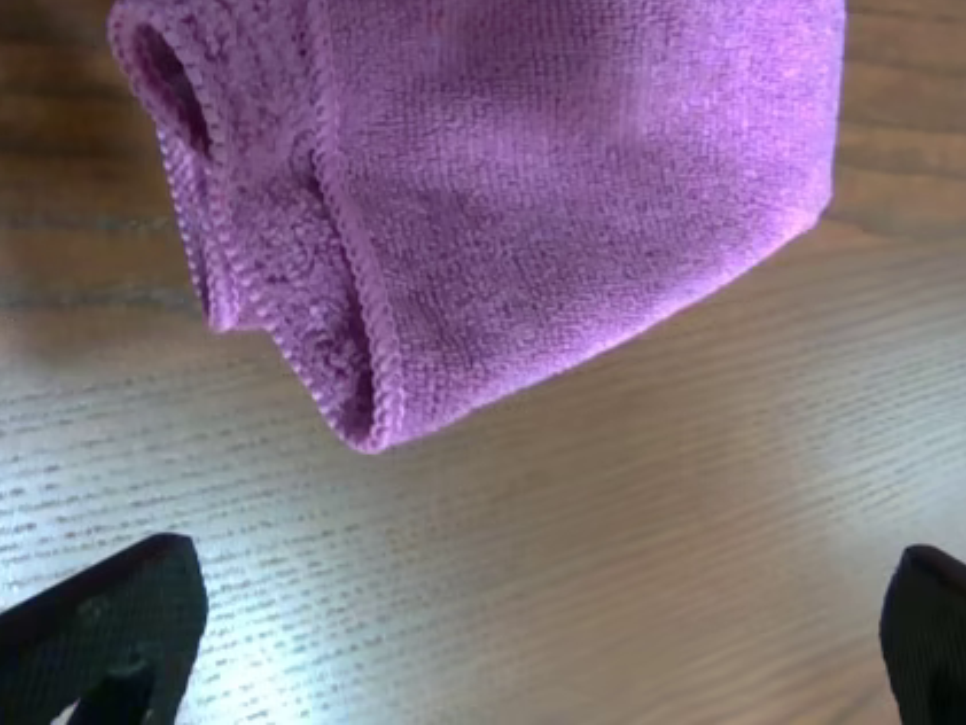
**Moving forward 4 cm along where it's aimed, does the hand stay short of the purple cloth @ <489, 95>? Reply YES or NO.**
YES

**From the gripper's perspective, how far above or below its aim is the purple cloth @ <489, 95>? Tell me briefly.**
Approximately 4.8 cm up.

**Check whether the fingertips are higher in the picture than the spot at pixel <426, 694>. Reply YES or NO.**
YES.

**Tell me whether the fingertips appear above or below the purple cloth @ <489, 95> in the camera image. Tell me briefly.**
In the camera image, the fingertips are below the purple cloth @ <489, 95>.

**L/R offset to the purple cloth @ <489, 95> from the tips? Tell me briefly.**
Looks like 0.8 cm left.

